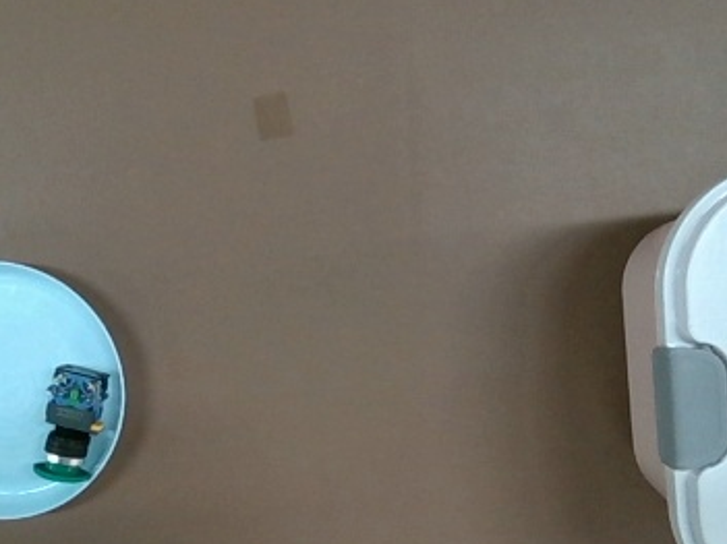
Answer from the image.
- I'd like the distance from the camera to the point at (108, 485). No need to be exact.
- I'd say 22 in.
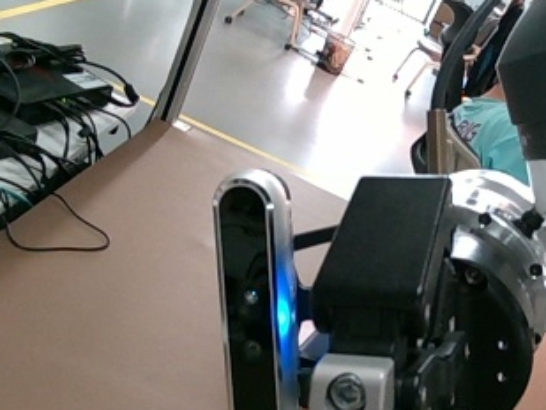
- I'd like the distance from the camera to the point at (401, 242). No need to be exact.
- I'd say 7 in.
